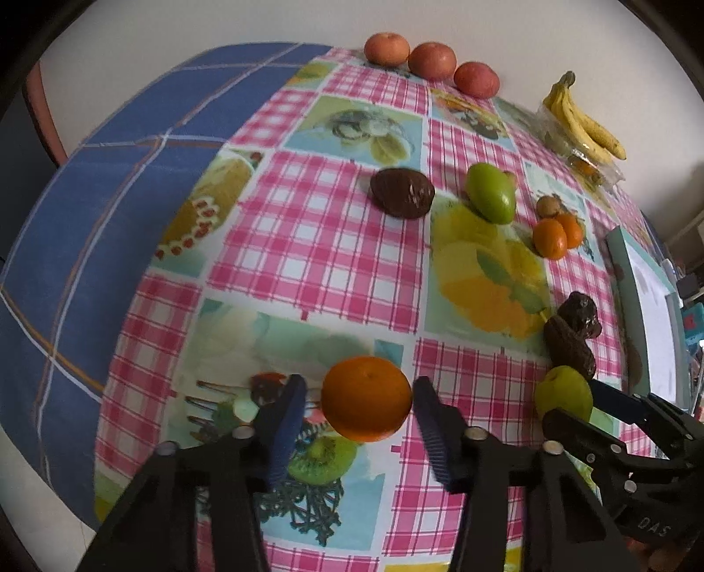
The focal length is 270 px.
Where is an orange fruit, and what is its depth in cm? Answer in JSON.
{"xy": [365, 396], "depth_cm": 10.1}
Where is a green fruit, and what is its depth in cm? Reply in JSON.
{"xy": [489, 189], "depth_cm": 16.8}
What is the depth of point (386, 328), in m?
0.145
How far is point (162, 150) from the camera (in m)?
0.167
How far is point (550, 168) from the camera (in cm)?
25.5
